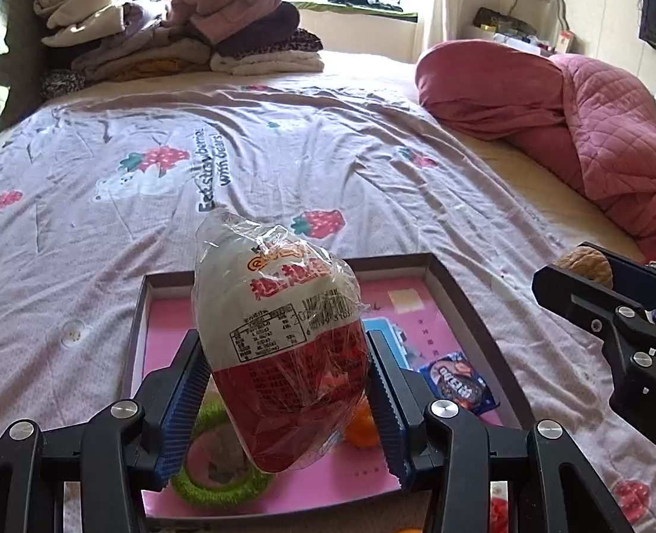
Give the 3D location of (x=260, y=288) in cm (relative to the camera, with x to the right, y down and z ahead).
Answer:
(-1.8, 0.6, 9.4)

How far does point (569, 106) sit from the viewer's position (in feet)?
2.18

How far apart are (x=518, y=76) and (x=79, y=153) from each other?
94.6cm

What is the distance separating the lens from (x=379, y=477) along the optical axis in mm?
229

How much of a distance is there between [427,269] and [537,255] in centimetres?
19.8

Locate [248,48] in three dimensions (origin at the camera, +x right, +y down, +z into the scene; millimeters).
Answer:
(-237, -684, 982)

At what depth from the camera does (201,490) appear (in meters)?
0.19

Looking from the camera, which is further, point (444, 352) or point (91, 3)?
point (91, 3)

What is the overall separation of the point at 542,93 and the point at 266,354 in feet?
2.96

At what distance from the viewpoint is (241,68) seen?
3.249 ft

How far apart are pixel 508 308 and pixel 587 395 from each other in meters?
0.14

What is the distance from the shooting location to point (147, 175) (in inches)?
19.02

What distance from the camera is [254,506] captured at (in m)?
0.20

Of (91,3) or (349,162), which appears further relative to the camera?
(91,3)

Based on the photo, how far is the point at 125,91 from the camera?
2.682 ft

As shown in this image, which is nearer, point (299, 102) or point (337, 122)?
point (337, 122)

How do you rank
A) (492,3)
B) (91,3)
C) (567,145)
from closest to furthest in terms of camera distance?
1. (567,145)
2. (91,3)
3. (492,3)

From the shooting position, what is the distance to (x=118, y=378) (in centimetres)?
25.6

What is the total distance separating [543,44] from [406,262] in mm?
2979

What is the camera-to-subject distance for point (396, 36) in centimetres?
248.6

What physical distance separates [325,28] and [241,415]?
2896 mm

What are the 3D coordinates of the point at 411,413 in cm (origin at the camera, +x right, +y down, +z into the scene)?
(2.1, 3.5, 8.1)

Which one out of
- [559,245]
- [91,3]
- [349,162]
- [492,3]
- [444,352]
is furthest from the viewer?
[492,3]
